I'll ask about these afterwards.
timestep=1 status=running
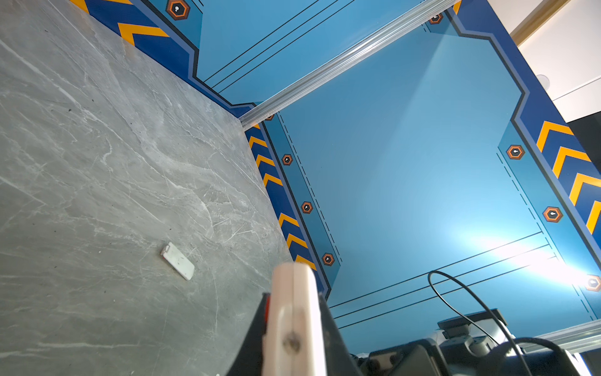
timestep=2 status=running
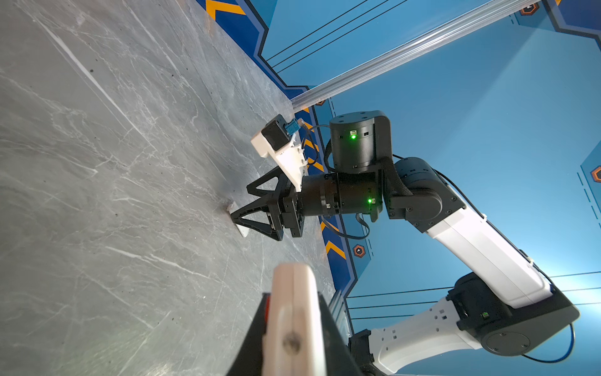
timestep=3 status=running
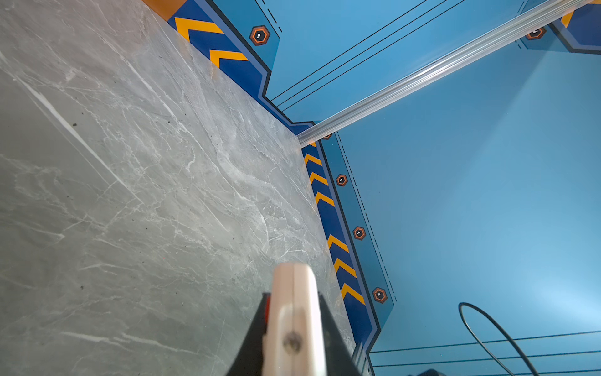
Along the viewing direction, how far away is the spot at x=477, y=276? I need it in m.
Estimated at 0.606 m.

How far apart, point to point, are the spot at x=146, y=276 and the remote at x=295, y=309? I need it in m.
About 0.220 m.

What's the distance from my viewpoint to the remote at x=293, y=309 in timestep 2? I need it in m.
The depth is 0.061 m.

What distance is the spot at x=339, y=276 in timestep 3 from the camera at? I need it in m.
It's 0.772 m away.

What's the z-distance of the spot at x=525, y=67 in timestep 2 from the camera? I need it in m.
Maybe 0.634 m.

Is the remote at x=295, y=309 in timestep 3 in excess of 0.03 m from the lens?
yes

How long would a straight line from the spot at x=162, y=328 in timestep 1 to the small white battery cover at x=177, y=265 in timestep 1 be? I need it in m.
Close to 0.074 m.

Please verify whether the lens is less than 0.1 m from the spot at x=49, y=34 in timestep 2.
no

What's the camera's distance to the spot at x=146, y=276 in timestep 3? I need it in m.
I'd estimate 0.213 m.

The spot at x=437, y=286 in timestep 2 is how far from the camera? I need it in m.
Its depth is about 0.699 m.

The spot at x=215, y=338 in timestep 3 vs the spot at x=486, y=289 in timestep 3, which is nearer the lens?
The spot at x=215, y=338 in timestep 3 is the nearer one.

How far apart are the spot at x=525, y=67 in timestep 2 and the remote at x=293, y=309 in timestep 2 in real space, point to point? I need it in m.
Approximately 0.977 m.

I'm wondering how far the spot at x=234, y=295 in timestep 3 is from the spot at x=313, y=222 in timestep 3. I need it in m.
Looks like 0.412 m.

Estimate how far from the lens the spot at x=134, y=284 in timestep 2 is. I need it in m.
Estimated at 0.202 m.

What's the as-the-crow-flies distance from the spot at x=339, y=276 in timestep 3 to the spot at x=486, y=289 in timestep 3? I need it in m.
That's roughly 0.418 m.

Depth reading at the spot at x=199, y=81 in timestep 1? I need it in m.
It's 0.627 m away.

